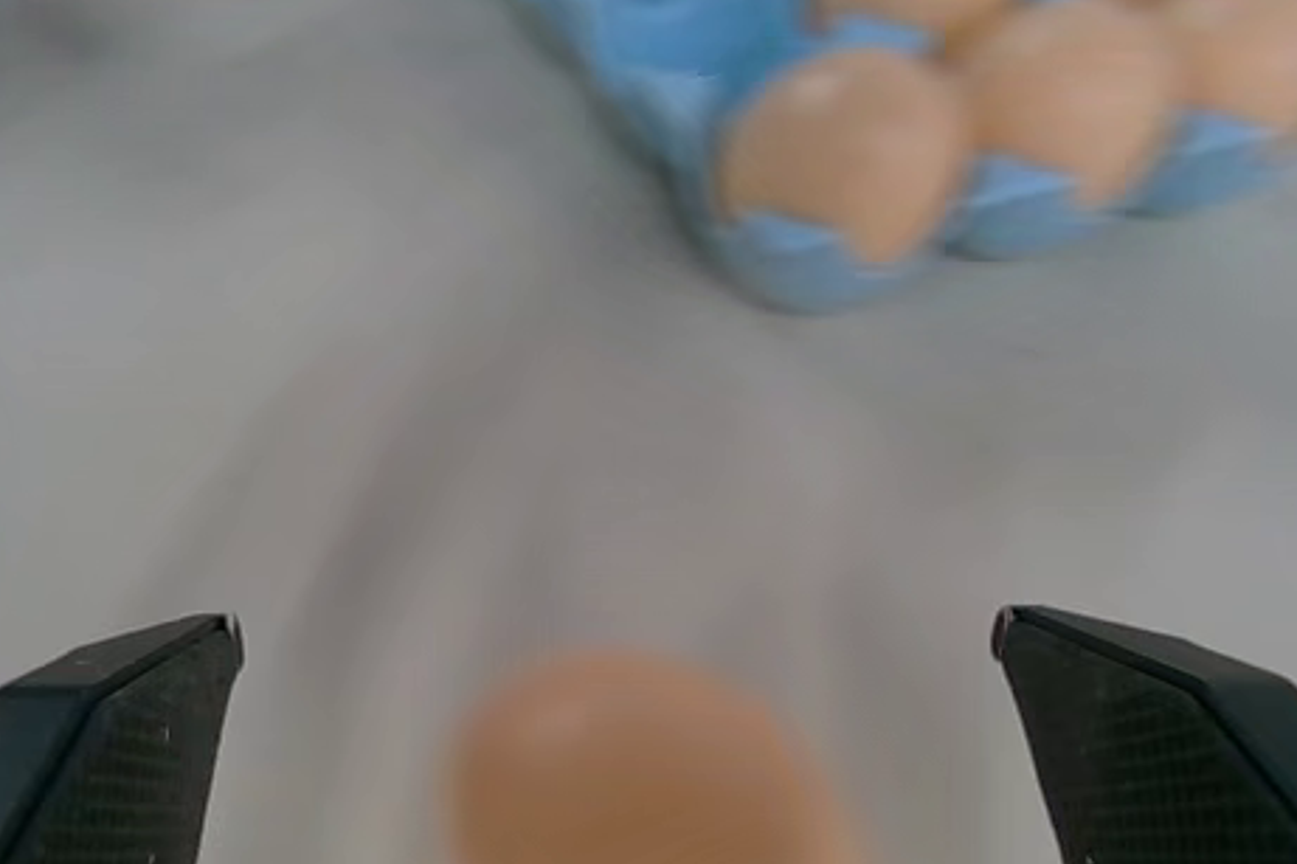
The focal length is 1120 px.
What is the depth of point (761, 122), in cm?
21.7
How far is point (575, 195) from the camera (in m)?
0.26
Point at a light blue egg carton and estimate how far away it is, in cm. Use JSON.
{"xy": [676, 7], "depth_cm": 26.2}
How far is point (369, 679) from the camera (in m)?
0.17
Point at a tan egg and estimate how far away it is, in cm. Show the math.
Pixel: (1070, 85)
Edge pixels: (984, 38), (1167, 137)
Size in pixels = sqrt((1167 - 984)^2 + (137 - 38)^2) = 208 px
Real size ≈ 4.3 cm
Depth = focal length * real size / size in pixels = 1120 * 4.3 / 208 = 23.2 cm
